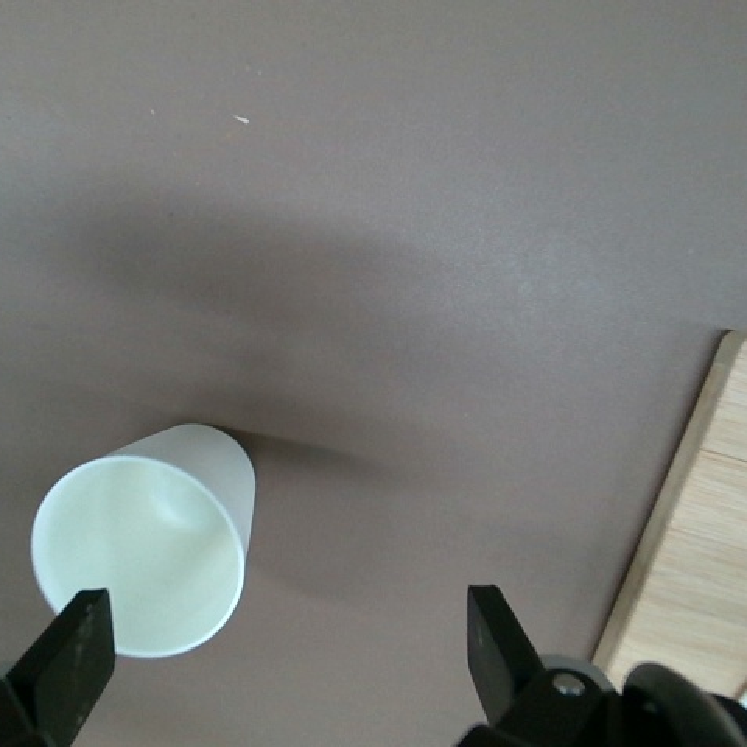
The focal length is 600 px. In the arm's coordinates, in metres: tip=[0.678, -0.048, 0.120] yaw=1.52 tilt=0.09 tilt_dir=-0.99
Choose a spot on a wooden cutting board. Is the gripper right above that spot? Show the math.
Wooden cutting board: at (724, 576)
Where the gripper would land: (321, 461)
Gap right in the picture ~ 0.180 m
Gap up in the picture ~ -0.048 m
Picture right, in the arm's axes = (cos(yaw), sin(yaw)) = (cos(1.52), sin(1.52)) = (0.051, 0.999)
Picture up, in the arm's axes = (-sin(yaw), cos(yaw)) = (-0.999, 0.051)
Move = gap right * picture right + gap up * picture up = 0.180 * (0.051, 0.999) + (-0.048) * (-0.999, 0.051) = (0.057, 0.177) m
New position = tip + move = (0.678, -0.048) + (0.057, 0.177) = (0.735, 0.129) m
Distance to move = sqrt(0.057**2 + 0.177**2) = 0.186 m
Lined up (within 0.02 m)? 0.186 >= 0.02, so no
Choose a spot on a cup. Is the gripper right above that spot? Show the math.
Cup: at (147, 525)
Where the gripper would land: (321, 461)
Gap right in the picture ~ -0.080 m
Gap up in the picture ~ -0.027 m
Picture right, in the arm's axes = (cos(yaw), sin(yaw)) = (cos(1.52), sin(1.52)) = (0.051, 0.999)
Picture up, in the arm's axes = (-sin(yaw), cos(yaw)) = (-0.999, 0.051)
Move = gap right * picture right + gap up * picture up = -0.080 * (0.051, 0.999) + (-0.027) * (-0.999, 0.051) = (0.023, -0.081) m
New position = tip + move = (0.678, -0.048) + (0.023, -0.081) = (0.701, -0.129) m
Distance to move = sqrt(0.023**2 + (-0.081)**2) = 0.084 m
Lined up (within 0.02 m)? 0.084 >= 0.02, so no
